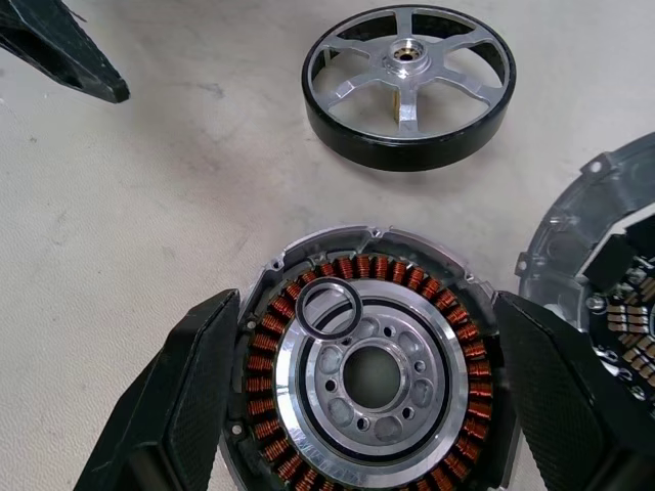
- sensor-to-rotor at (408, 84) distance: 15.1cm.
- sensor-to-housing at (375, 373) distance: 12.1cm.
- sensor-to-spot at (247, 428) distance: 11.3cm.
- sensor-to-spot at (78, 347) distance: 12.9cm.
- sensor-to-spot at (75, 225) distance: 14.2cm.
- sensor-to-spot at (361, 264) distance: 13.1cm.
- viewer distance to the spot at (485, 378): 12.6cm.
